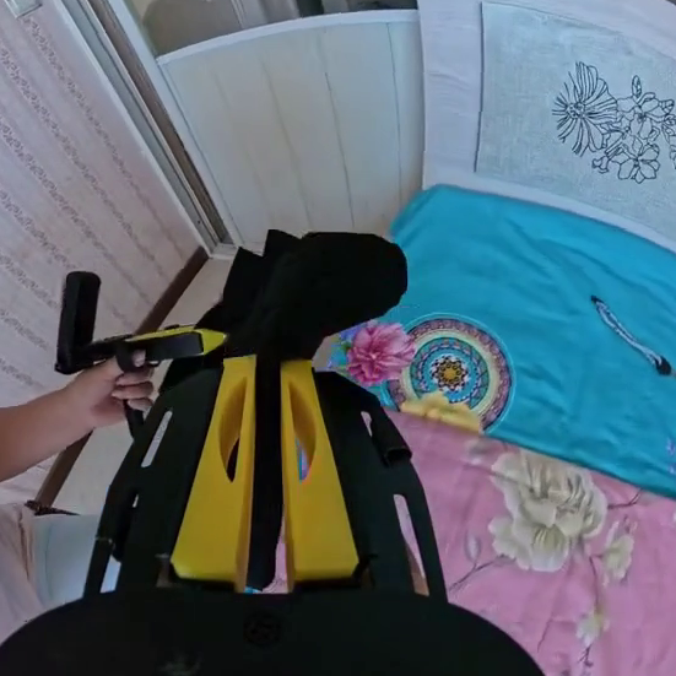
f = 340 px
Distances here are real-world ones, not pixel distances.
What's the straight distance from point (482, 312) over to point (535, 426)? It comes to 21.7 centimeters.
What's the straight distance from point (509, 176) over to point (128, 287)? It comes to 142.6 centimeters.
What's the straight distance from point (138, 239) over to point (27, 341)? It comes to 62.7 centimeters.
